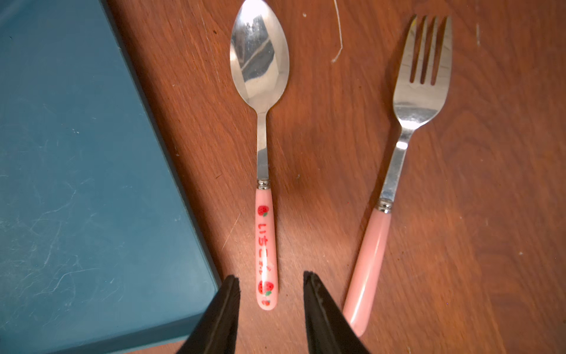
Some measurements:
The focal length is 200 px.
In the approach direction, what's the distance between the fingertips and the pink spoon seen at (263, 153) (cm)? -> 5.3 centimetres
